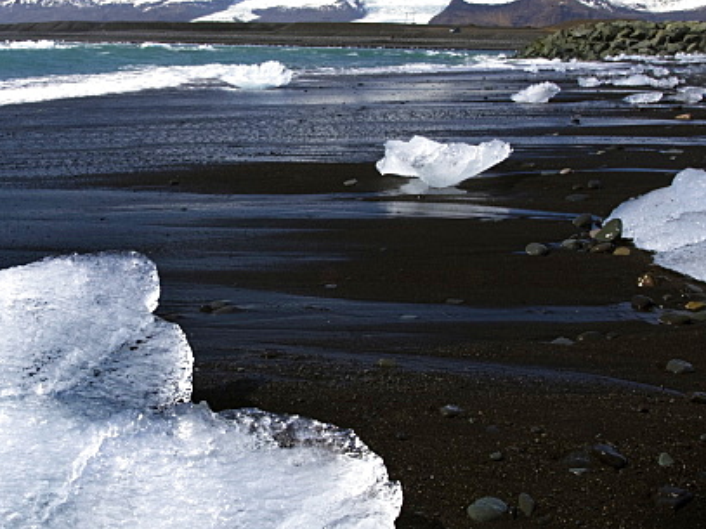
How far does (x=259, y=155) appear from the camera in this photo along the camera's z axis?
7.53 meters

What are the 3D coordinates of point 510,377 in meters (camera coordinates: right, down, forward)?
(0.44, 0.32, 2.80)

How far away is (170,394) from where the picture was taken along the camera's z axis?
233 cm

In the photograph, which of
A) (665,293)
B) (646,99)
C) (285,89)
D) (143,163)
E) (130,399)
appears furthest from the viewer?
(285,89)

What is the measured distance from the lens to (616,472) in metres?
2.23

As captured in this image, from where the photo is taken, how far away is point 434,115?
37.1ft

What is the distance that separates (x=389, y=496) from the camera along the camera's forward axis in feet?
6.29

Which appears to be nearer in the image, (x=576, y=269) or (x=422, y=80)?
(x=576, y=269)

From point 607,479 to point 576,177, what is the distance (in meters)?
4.40

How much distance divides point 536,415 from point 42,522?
1.37m

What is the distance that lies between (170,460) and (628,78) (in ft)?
58.0

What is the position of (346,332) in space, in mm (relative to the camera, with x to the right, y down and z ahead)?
(-33, 227, 3158)

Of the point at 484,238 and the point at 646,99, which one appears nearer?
the point at 484,238

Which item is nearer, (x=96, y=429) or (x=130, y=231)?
(x=96, y=429)

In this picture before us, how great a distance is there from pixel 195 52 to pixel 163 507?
1518 inches

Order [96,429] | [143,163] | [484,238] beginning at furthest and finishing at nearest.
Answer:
[143,163] → [484,238] → [96,429]

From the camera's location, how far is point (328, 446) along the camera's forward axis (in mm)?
2045

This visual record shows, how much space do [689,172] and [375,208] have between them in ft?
5.09

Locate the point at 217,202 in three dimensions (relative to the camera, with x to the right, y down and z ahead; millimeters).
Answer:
(-822, -378, 5521)

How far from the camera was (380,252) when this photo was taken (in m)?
4.28

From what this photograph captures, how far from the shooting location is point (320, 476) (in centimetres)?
191

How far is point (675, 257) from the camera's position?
3.92m

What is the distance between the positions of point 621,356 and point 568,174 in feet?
11.9
